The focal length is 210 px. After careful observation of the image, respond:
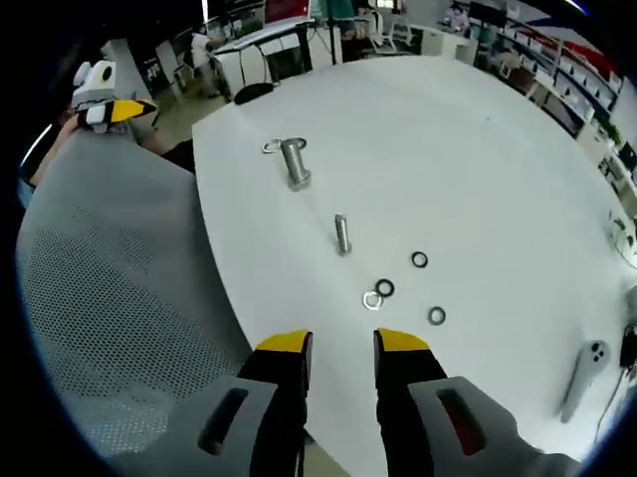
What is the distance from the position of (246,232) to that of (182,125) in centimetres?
351.4

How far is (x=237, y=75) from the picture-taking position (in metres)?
1.490

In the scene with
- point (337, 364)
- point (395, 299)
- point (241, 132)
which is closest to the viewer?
point (337, 364)

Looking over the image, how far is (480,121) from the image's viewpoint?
328 mm

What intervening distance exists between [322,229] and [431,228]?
12.4cm

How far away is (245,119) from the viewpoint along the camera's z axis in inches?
15.37

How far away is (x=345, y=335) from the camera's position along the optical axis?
180mm

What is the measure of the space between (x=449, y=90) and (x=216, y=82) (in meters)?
4.335

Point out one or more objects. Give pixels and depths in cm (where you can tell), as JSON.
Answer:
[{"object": "white table", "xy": [478, 149], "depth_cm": 28.2}, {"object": "ring", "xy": [271, 147]}, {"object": "larger bolt", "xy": [294, 162], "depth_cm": 22.9}, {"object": "small threaded stud", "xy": [342, 235], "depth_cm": 18.3}]

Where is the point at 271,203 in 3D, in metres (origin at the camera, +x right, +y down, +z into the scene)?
(-0.079, -0.046, 0.261)

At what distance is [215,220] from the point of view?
0.854ft

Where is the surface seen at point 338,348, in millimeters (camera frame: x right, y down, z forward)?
(6, 101, 175)

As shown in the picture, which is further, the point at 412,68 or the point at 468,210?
the point at 412,68

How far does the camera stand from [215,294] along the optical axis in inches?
8.95

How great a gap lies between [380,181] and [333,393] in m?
0.246

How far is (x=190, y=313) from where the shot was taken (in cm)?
18.2

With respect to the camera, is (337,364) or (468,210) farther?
(468,210)

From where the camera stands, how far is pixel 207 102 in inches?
102.36
